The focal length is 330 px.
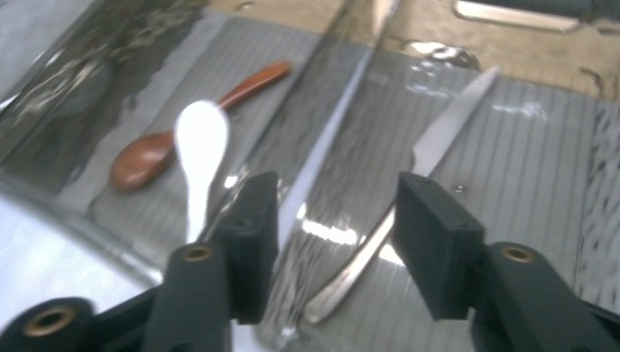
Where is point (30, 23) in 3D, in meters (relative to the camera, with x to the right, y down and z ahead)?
(-0.292, -0.160, 0.339)

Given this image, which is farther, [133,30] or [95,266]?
[133,30]

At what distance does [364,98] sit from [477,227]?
15.6 cm

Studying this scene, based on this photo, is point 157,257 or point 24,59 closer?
point 157,257

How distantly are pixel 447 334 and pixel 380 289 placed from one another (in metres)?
0.045

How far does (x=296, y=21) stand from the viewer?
12.38 inches

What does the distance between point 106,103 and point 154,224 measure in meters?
0.120

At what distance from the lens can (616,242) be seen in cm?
17.1

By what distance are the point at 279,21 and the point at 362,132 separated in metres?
0.160

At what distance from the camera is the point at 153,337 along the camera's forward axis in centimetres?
4.9

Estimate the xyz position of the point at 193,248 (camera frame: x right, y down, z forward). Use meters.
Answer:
(-0.025, 0.016, 0.071)

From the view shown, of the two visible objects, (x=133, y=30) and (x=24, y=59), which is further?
(x=24, y=59)

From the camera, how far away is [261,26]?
321mm

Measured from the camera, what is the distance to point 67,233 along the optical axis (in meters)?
0.265

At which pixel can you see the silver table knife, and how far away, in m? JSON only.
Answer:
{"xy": [439, 138], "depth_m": 0.246}

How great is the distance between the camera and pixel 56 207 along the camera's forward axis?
276 mm

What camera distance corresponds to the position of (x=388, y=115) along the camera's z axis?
26.0 cm

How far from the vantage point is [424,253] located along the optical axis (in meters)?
0.081
